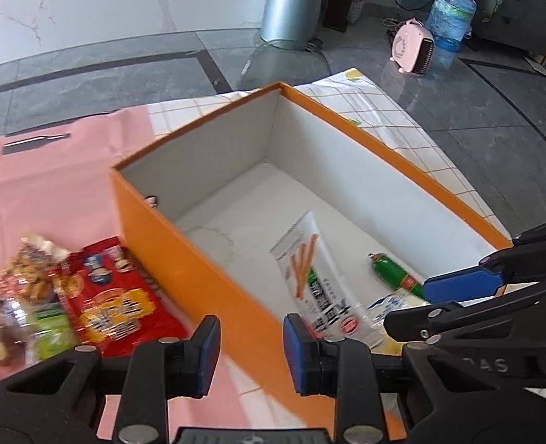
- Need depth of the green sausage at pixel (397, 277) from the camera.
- Estimated at 37.6 cm.
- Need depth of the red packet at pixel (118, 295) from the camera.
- Estimated at 29.9 cm.
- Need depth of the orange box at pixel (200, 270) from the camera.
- Estimated at 25.0 cm.
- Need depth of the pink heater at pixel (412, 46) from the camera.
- Estimated at 154.8 cm.
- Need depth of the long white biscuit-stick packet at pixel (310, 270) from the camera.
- Estimated at 34.4 cm.
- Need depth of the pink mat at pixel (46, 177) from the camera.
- Estimated at 38.9 cm.
